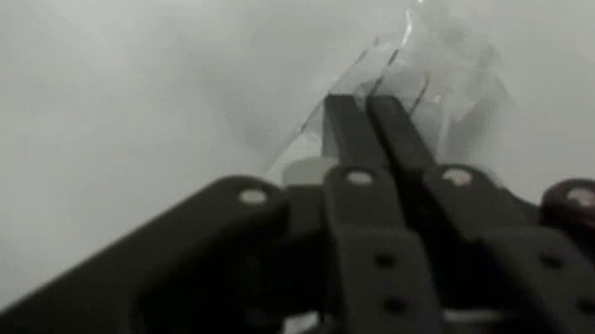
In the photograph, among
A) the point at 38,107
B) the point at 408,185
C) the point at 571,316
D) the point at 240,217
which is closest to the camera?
the point at 571,316

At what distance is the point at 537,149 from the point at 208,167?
0.285ft

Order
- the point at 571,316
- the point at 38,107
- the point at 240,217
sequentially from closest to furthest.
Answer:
the point at 571,316 → the point at 240,217 → the point at 38,107

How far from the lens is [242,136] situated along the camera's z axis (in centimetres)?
19.8

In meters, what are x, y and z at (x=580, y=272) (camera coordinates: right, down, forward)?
(0.036, 0.013, 0.101)

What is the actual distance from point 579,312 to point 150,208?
130 millimetres

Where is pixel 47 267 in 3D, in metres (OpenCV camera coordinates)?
(-0.068, 0.027, 0.203)

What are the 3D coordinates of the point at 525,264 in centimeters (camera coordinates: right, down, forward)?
(2.9, 1.2, 10.2)

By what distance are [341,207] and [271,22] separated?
0.085 meters

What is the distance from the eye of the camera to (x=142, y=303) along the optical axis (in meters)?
0.096

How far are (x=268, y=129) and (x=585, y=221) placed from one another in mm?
95

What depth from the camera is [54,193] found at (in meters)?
0.198

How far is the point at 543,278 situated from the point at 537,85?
4.40 inches

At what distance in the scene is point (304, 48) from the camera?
0.634 feet

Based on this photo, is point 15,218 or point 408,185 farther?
point 15,218

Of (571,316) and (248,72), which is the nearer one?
(571,316)

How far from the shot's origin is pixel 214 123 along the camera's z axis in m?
0.196

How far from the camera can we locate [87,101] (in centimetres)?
19.2

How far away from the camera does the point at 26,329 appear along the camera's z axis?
0.294ft

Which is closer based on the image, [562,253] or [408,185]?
[562,253]

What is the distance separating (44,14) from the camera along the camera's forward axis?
186mm

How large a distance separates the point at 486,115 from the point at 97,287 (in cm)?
13.1

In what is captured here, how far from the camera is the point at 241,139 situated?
19.8cm
